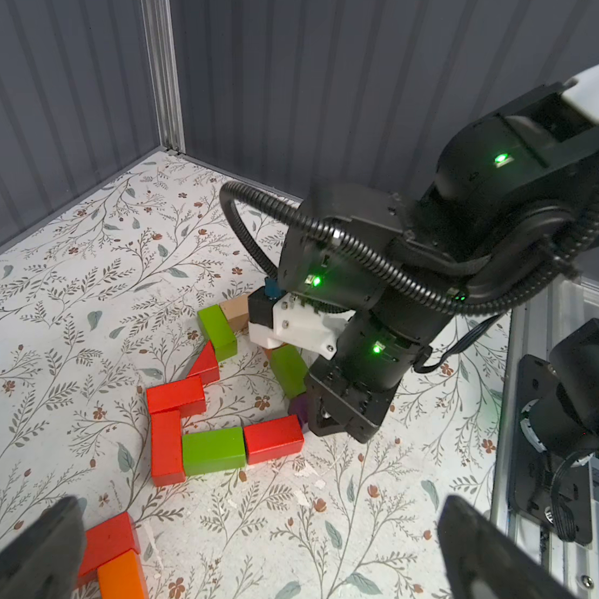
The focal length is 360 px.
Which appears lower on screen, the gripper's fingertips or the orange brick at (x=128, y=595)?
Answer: The orange brick at (x=128, y=595) is lower in the frame.
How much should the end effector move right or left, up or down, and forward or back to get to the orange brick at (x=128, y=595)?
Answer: 10.0 cm to the left, 22.3 cm down and 9.3 cm forward to reach the orange brick at (x=128, y=595).
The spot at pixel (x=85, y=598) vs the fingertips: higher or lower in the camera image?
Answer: In the camera image, the spot at pixel (x=85, y=598) appears lower than the fingertips.
